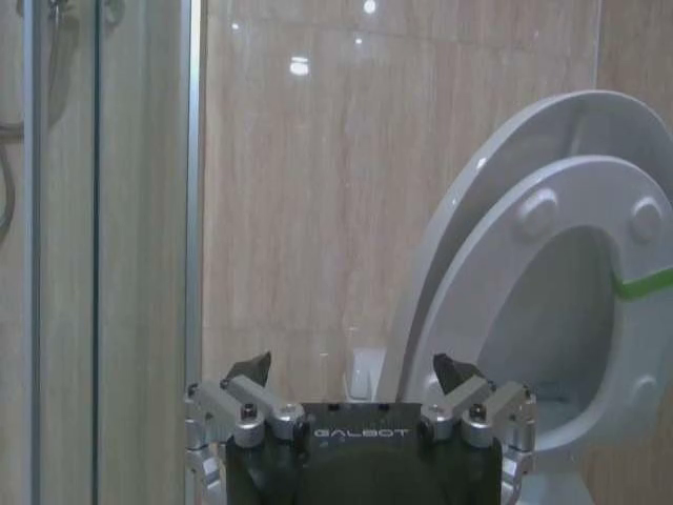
Q: depth from camera for pixel (467, 148)
Answer in millimetres.
A: approx. 922 millimetres
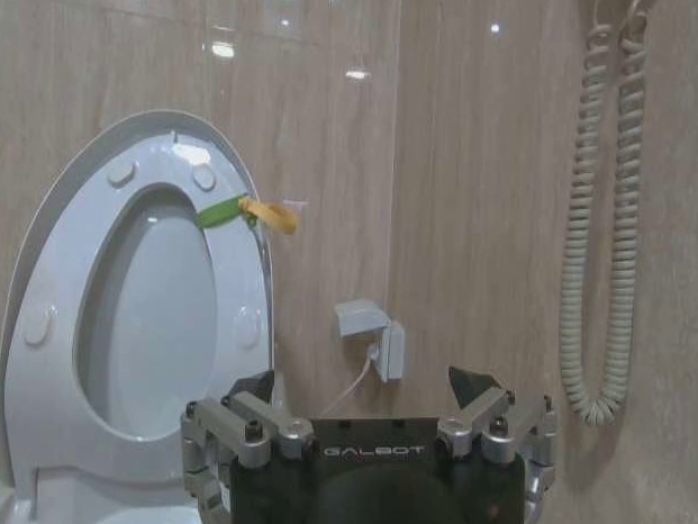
Q: depth from camera for pixel (189, 259)
Answer in millimetres.
A: approx. 630 millimetres
